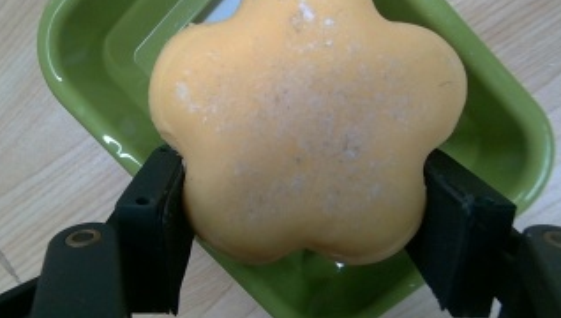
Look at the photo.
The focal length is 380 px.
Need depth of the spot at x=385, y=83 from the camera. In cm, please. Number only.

7.5

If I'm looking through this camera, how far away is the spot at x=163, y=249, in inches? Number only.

2.8

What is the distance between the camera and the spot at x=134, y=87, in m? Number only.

0.124

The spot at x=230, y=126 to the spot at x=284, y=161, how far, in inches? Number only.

0.5

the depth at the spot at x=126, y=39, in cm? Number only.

12.3

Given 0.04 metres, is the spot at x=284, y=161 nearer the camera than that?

No

